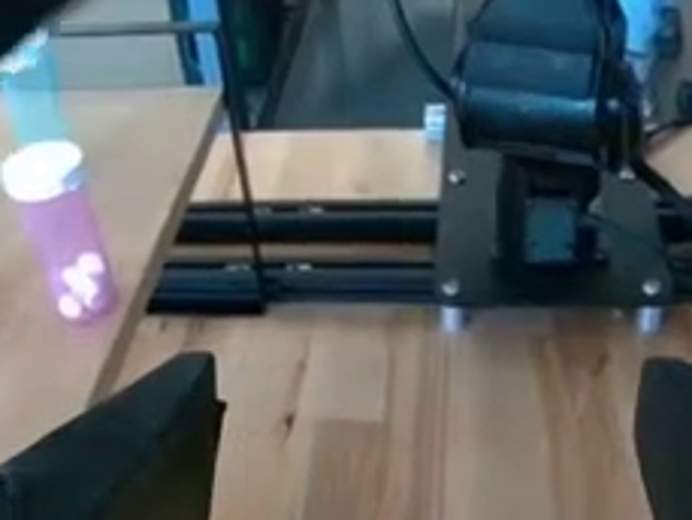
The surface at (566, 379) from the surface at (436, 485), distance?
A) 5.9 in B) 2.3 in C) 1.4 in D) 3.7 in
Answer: D
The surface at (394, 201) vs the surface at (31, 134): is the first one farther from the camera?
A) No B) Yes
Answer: B
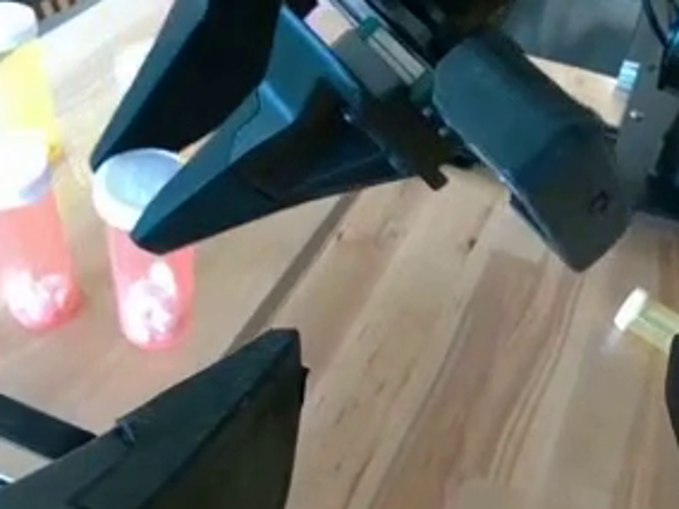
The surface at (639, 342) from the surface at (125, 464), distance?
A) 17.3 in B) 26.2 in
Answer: A
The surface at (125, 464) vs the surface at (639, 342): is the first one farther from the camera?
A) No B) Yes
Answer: A
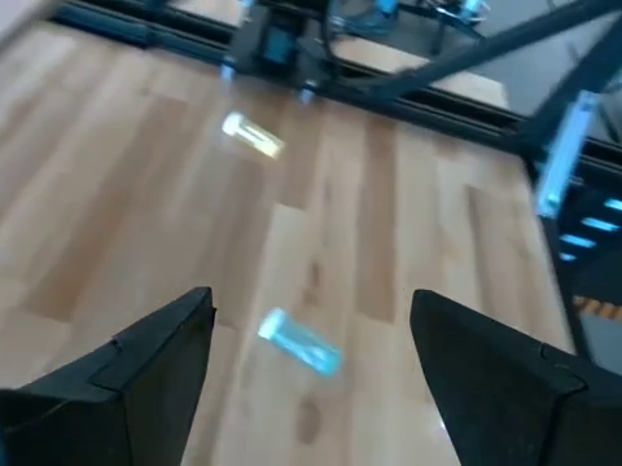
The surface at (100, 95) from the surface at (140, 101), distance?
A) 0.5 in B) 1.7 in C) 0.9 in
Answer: B
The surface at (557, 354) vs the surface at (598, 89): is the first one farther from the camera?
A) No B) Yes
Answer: A
